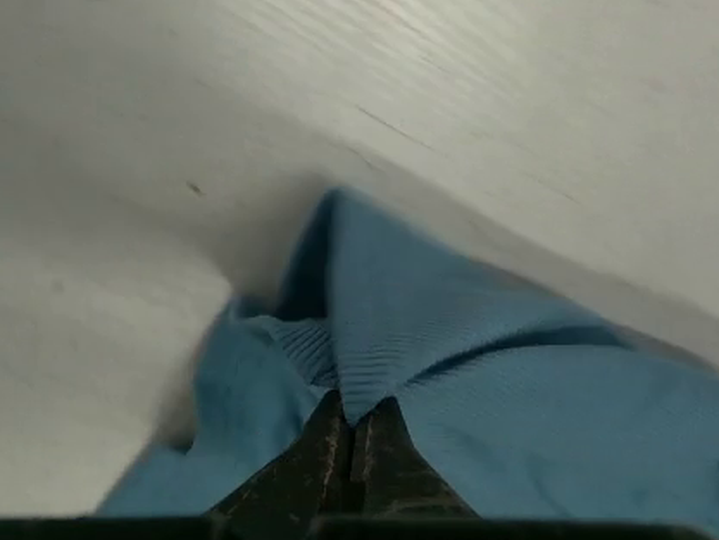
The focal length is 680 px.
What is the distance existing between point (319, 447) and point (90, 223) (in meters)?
0.097

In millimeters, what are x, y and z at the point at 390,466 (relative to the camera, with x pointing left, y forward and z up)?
(-5, 96, -29)

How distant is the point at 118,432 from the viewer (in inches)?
7.72

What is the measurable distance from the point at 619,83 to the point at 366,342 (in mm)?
103

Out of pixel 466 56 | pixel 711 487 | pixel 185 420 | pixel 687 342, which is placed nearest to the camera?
pixel 466 56

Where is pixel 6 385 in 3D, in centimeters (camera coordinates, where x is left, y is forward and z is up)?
(9.5, 18.2, -3.1)

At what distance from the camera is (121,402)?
0.632 feet

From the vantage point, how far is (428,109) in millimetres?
180

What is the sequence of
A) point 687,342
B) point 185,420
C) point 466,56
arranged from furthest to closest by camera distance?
1. point 687,342
2. point 185,420
3. point 466,56

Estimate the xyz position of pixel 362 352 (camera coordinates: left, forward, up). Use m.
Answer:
(-0.001, 0.164, -0.020)

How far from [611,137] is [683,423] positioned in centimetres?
11.0

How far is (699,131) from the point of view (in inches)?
8.04

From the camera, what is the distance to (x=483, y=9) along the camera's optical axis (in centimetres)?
17.3

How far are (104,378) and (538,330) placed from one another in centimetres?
12.9

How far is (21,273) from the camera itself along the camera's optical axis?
0.171 metres

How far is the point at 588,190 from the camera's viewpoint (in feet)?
0.666

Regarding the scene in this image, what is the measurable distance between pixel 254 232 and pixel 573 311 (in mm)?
103

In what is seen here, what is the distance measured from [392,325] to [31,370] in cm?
9.7

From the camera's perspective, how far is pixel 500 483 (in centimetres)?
23.9

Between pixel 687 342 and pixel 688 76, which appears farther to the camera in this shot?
pixel 687 342

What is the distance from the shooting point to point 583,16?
0.180 meters

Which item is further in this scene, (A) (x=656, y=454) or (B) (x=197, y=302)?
(A) (x=656, y=454)

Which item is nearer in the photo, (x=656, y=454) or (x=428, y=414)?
(x=428, y=414)
